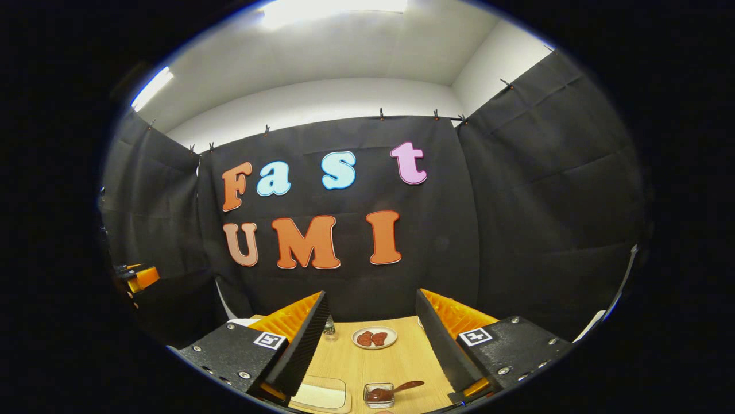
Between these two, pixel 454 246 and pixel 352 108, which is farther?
pixel 352 108

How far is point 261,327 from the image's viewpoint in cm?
7.5

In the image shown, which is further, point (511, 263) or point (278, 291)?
point (278, 291)

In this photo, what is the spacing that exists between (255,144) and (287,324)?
1301 mm

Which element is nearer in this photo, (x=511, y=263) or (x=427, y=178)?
(x=511, y=263)

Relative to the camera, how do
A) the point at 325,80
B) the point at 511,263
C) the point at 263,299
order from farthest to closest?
the point at 325,80
the point at 263,299
the point at 511,263

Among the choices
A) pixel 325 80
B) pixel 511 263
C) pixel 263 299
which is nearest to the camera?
pixel 511 263

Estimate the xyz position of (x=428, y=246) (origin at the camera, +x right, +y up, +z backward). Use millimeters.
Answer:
(313, -217, -928)

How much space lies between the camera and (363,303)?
882 millimetres

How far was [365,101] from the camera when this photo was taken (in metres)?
1.736

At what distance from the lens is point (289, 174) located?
3.172 feet

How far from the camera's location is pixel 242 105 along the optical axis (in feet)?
4.871

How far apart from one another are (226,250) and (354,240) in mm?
928

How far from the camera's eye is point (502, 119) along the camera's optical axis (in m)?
0.708

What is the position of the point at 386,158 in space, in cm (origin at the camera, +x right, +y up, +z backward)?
(9.5, 32.6, -99.2)

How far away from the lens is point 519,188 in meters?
0.673

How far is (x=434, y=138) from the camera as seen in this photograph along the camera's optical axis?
3.417 ft

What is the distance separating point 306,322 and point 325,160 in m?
0.992

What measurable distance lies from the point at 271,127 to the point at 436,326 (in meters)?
1.408

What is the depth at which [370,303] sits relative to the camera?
2.892 feet

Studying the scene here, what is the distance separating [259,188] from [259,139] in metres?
0.415

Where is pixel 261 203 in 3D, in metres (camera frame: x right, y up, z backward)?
(-0.633, 0.047, -0.942)

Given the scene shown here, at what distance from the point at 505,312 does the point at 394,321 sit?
60.7 centimetres
